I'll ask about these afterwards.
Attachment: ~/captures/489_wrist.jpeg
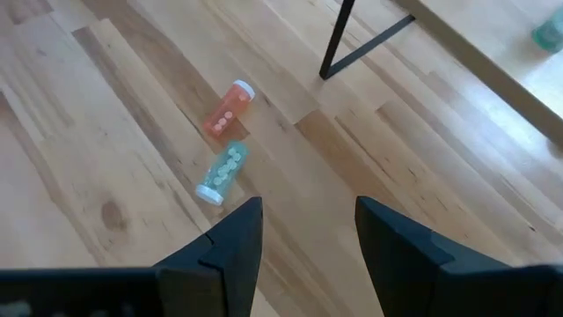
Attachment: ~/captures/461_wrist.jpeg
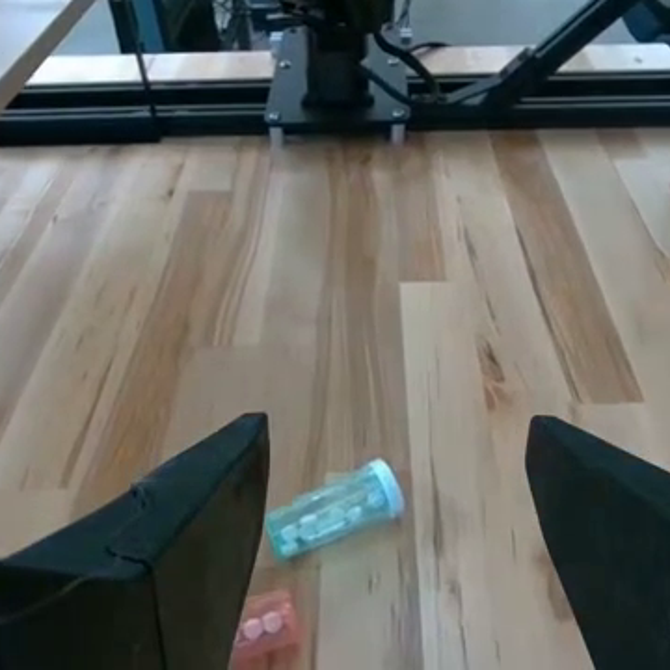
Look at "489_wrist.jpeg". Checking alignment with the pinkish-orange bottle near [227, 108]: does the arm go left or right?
Left
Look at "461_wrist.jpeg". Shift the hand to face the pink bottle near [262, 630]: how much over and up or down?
Left by 5 cm / down by 14 cm
